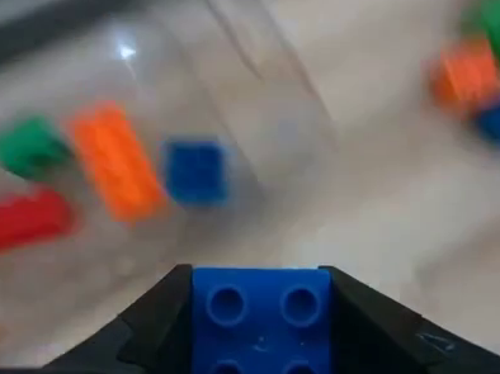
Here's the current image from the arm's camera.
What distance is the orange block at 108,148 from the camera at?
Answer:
226 millimetres
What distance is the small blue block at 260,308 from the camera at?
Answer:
87 millimetres
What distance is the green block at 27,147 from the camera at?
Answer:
212 millimetres
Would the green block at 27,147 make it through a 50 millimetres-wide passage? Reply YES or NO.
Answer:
YES
